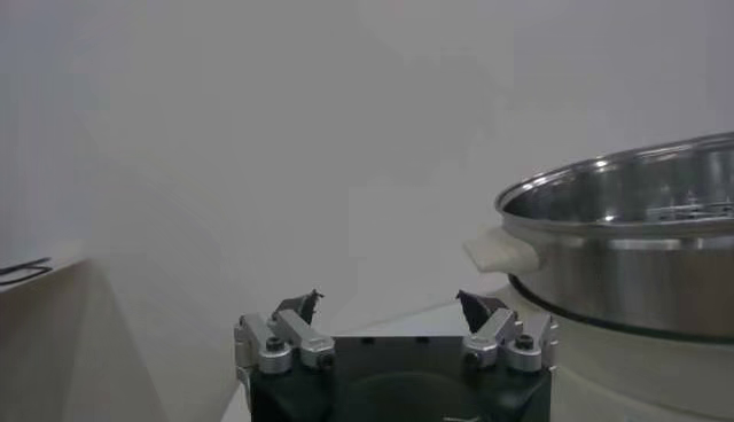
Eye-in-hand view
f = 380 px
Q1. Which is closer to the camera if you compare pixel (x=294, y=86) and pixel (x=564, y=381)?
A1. pixel (x=564, y=381)

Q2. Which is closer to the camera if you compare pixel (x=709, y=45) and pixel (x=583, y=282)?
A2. pixel (x=583, y=282)

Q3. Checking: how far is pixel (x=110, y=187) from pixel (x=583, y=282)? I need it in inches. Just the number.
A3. 26.3

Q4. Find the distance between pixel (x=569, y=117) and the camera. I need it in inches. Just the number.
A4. 24.7

